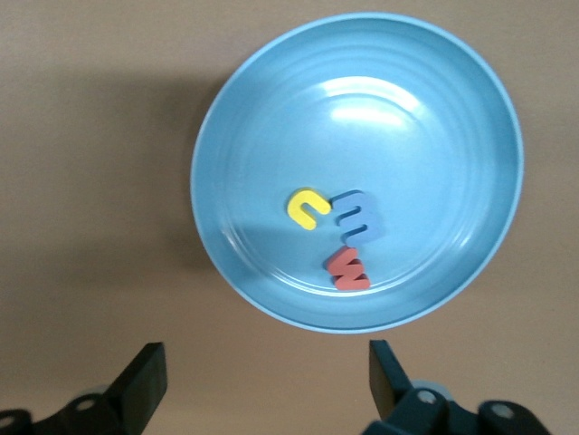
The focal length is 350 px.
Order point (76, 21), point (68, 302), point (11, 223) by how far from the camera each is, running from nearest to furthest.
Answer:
point (76, 21) → point (11, 223) → point (68, 302)

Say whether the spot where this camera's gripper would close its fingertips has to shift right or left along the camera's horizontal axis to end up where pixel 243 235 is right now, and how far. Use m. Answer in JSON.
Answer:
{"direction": "left", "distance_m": 0.021}

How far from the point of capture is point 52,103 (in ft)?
0.690

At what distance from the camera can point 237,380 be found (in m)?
0.290

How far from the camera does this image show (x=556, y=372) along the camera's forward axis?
0.955 feet

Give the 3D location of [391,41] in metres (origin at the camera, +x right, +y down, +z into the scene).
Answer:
(0.054, -0.096, 0.187)

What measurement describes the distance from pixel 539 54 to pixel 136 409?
271 mm

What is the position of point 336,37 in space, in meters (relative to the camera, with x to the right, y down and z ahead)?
(0.024, -0.096, 0.185)

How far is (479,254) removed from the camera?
0.225 meters

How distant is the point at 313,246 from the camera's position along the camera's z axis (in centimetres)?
24.1

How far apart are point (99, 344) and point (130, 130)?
17.3 centimetres

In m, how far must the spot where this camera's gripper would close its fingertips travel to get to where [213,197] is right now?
0.097

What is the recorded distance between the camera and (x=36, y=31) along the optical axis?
0.197 m

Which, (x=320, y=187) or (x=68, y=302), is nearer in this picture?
(x=320, y=187)

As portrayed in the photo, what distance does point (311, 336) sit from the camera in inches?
10.83

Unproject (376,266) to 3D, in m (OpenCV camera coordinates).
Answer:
(0.060, 0.034, 0.246)

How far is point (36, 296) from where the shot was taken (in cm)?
25.8

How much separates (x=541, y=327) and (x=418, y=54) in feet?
0.765

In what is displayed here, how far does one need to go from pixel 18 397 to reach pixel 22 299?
0.100 metres

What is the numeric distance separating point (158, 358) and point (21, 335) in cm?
20.7

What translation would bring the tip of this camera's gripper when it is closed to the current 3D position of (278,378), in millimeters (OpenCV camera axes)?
(0, 73, 126)

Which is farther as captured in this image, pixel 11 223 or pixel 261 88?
pixel 11 223

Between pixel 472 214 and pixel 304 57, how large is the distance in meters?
0.144

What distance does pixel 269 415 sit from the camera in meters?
0.305

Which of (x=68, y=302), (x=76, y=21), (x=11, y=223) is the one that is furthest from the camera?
(x=68, y=302)

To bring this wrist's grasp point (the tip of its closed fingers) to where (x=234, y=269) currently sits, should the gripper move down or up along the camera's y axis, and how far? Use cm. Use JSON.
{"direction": "up", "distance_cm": 2.7}

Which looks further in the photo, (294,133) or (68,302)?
(68,302)
